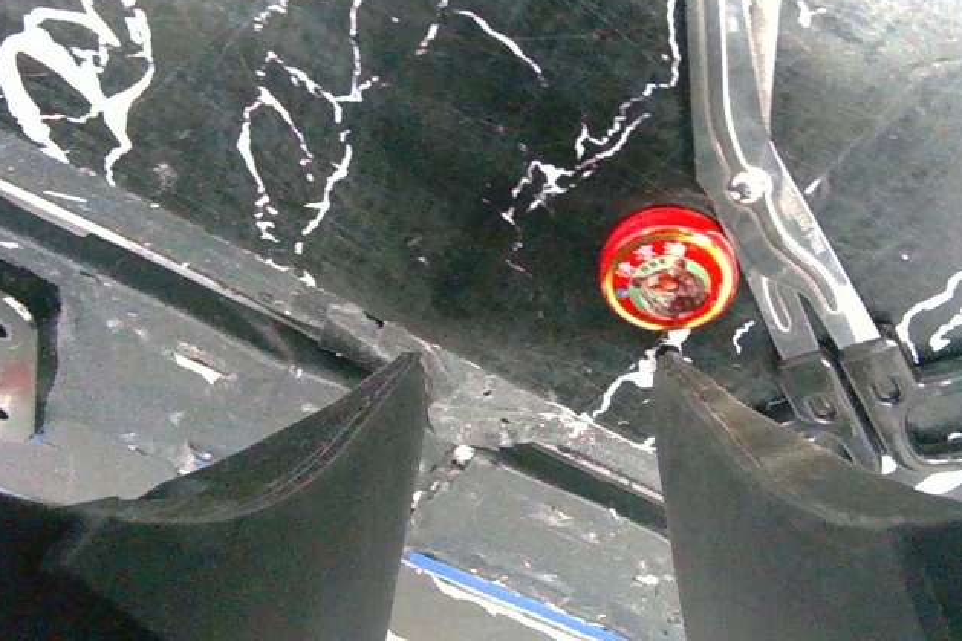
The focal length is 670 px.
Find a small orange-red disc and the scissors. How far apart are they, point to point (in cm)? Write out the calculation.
Small orange-red disc: at (667, 265), depth: about 12.5 cm
Scissors: at (857, 389), depth: about 14.4 cm
Difference in the image plane: about 5.2 cm
Depth difference = 14.4 - 12.5 = 1.9 cm
Straight-line distance = sqrt(difference in the image plane^2 + depth difference^2) = sqrt(5.2^2 + 1.9^2) = 5.5 cm
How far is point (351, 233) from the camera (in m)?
0.141
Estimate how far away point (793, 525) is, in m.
0.065
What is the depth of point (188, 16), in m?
0.117
